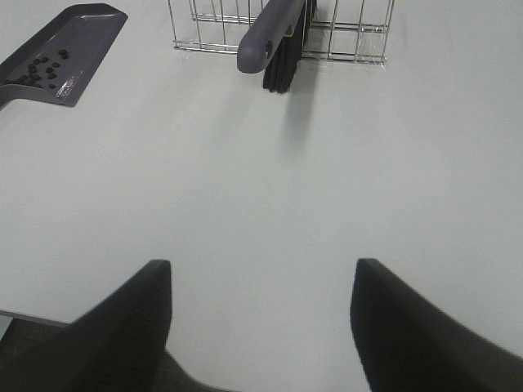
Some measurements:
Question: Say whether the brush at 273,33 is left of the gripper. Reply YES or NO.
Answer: NO

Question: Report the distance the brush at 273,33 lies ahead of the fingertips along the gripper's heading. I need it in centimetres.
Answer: ~29 centimetres

